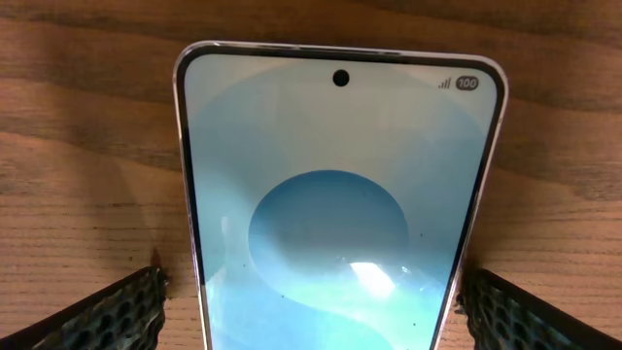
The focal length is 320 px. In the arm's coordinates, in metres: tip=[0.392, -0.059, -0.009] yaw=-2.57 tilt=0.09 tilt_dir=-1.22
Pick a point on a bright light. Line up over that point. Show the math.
Bright light: pixel (374, 280)
Going straight down, the gripper lands at: (310, 287)
Error right in the image ~ 0.017 m
Error up in the image ~ 0.008 m
Image right, in the arm's axes = (cos(yaw), sin(yaw)) = (cos(-2.57), sin(-2.57)) = (-0.841, -0.541)
Image up, in the arm's axes = (-sin(yaw), cos(yaw)) = (0.541, -0.841)
Move = error right * image right + error up * image up = 0.017 * (-0.841, -0.541) + 0.008 * (0.541, -0.841) = (-0.010, -0.016) m
New position = tip + move = (0.392, -0.059) + (-0.010, -0.016) = (0.382, -0.075) m
Length of the move = sqrt((-0.010)**2 + (-0.016)**2) = 0.019 m
Lined up to begin with (within 0.02 m)? 0.019 < 0.02, so yes
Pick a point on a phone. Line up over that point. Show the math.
Phone: pixel (337, 136)
Going straight down, the gripper lands at: (310, 287)
Error right in the image ~ 0.006 m
Error up in the image ~ 0.048 m
Image right, in the arm's axes = (cos(yaw), sin(yaw)) = (cos(-2.57), sin(-2.57)) = (-0.841, -0.541)
Image up, in the arm's axes = (-sin(yaw), cos(yaw)) = (0.541, -0.841)
Move = error right * image right + error up * image up = 0.006 * (-0.841, -0.541) + 0.048 * (0.541, -0.841) = (0.021, -0.044) m
New position = tip + move = (0.392, -0.059) + (0.021, -0.044) = (0.413, -0.103) m
Length of the move = sqrt(0.021**2 + (-0.044)**2) = 0.049 m
Lined up to begin with (within 0.02 m)? 0.049 >= 0.02, so no
